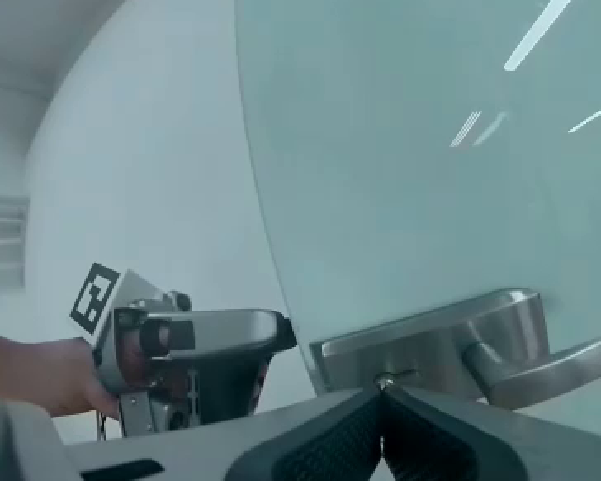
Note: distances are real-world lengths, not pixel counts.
Q1. How far does point (298, 100) sit from point (312, 204)? No need to be exact.
A1. 9 cm.

Q2. Locate the lock plate and estimate the distance from the camera (centimeters). Not visible? Then just say "missing".
A2. (428, 331), 14 cm

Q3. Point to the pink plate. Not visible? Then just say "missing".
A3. missing

Q4. What's the straight distance from point (339, 338) over to point (293, 276)? No need to be exact.
A4. 6 cm.

